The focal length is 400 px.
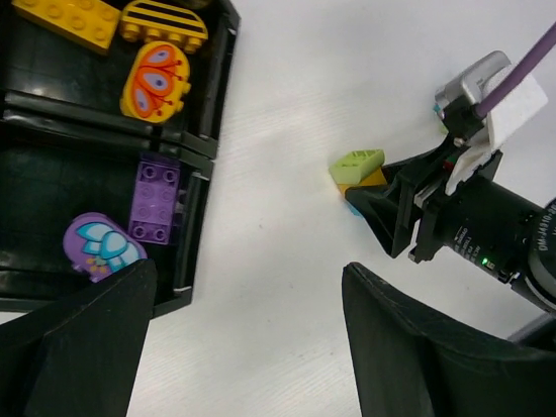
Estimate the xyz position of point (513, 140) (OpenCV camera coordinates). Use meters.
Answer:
(0.287, -0.083, 0.495)

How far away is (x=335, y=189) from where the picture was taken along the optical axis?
1.317 ft

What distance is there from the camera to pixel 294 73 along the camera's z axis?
0.379 meters

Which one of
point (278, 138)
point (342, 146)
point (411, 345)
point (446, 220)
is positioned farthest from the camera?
point (342, 146)

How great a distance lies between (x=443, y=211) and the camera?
0.907ft

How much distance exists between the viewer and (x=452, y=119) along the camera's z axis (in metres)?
0.235

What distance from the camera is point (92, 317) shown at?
94 mm

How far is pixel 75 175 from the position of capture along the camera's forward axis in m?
0.305

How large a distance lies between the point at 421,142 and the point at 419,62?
0.086 meters

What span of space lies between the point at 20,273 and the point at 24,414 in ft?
0.861

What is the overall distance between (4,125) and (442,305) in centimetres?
45.6

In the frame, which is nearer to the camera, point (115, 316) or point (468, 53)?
point (115, 316)

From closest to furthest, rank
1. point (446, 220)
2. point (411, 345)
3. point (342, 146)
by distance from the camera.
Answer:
1. point (411, 345)
2. point (446, 220)
3. point (342, 146)

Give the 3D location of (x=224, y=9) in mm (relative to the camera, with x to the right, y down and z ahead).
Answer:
(-40, -150, 300)

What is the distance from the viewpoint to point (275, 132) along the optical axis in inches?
14.74

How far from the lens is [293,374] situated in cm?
39.2

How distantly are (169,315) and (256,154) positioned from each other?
165 mm

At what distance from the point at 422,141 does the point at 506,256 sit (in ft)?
0.695

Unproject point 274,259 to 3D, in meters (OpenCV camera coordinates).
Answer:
(-0.004, 0.050, 0.379)

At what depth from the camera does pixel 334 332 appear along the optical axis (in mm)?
408

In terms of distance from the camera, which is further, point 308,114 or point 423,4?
point 423,4

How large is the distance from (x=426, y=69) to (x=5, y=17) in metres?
0.391

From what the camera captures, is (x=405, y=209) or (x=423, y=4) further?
(x=423, y=4)
